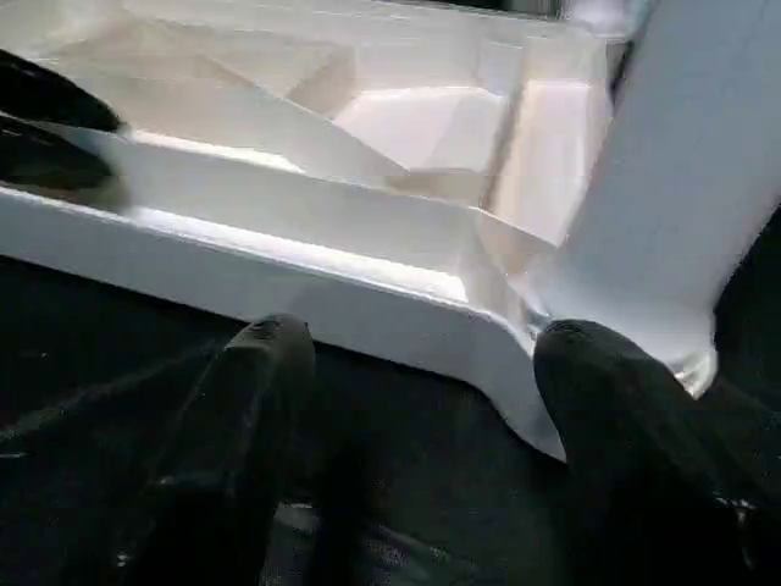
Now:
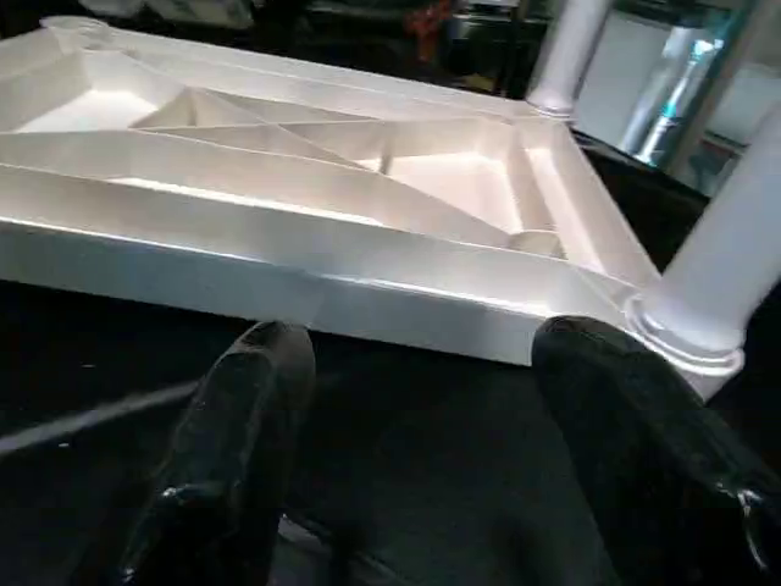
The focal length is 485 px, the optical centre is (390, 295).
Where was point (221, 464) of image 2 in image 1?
on the gripper
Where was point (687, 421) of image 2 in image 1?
on the gripper
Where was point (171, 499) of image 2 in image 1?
on the gripper
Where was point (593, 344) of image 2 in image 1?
on the gripper
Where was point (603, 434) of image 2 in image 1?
on the gripper
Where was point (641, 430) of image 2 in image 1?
on the gripper
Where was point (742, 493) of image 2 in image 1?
on the gripper
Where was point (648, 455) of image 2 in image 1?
on the gripper
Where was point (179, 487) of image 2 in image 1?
on the gripper
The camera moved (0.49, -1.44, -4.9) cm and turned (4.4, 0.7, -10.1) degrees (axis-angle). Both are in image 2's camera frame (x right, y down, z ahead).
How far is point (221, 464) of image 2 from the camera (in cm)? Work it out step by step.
Match in image 1: it moves with the camera, so can't triangulate
Depth by eye ≈ 6.0 cm
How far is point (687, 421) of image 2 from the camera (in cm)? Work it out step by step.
Match in image 1: it moves with the camera, so can't triangulate
Depth by eye ≈ 6.7 cm
